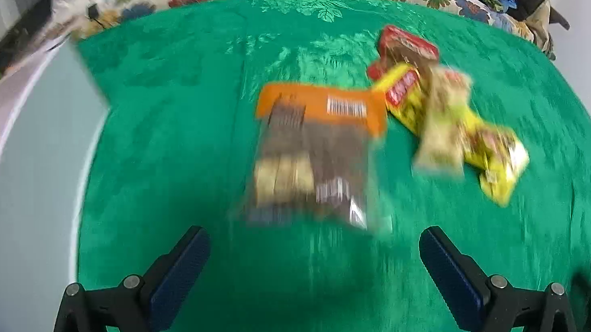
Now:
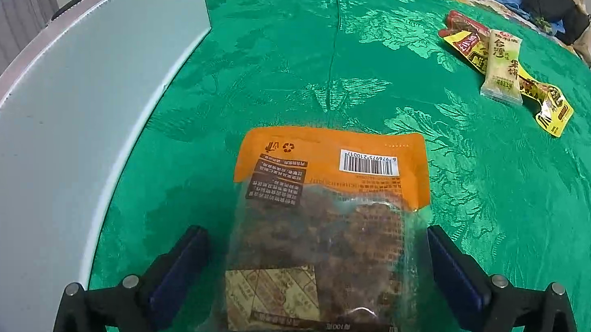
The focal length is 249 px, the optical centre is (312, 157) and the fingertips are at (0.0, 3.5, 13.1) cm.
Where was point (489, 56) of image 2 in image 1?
[428, 111]
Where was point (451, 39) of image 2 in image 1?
[382, 83]
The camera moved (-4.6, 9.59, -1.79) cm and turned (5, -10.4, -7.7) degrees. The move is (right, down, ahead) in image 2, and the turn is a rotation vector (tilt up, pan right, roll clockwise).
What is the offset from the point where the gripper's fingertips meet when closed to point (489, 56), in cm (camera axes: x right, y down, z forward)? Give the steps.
In image 1: (428, 111)
Lens distortion: too large to triangulate
Depth by eye ≈ 18.6 cm
Right of the camera ≈ 17.6 cm
Down from the camera ≈ -10.1 cm
From the fingertips = (right, down, depth) − fingertips = (17.6, -10.1, 18.6) − (0.0, 3.5, 13.1) = (17.6, -13.6, 5.5) cm
Between the fingers? no
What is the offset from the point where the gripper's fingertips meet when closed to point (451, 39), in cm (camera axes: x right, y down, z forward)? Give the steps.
In image 1: (382, 83)
Lens distortion: too large to triangulate
Depth by eye ≈ 22.1 cm
Right of the camera ≈ 15.3 cm
Down from the camera ≈ -13.0 cm
From the fingertips = (right, down, depth) − fingertips = (15.3, -13.0, 22.1) − (0.0, 3.5, 13.1) = (15.3, -16.5, 9.0) cm
Between the fingers? no
